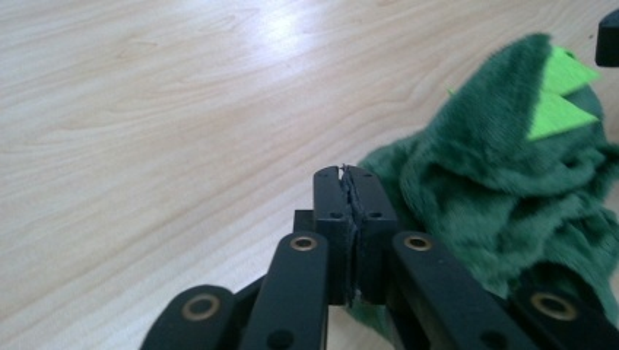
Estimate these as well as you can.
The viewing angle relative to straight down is 30°.
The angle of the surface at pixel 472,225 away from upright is 62°.
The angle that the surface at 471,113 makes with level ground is 39°.
